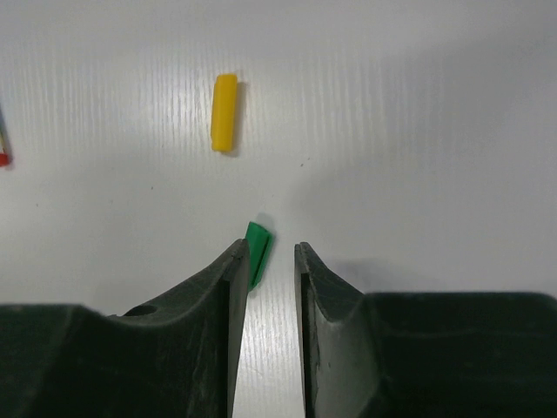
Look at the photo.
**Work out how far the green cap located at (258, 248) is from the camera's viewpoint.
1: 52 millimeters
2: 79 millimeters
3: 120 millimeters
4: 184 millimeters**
4

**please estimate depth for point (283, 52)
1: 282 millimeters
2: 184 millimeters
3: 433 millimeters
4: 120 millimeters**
2

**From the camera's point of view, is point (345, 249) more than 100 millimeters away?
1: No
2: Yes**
2

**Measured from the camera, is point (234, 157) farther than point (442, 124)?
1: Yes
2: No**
1

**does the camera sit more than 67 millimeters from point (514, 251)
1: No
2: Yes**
2

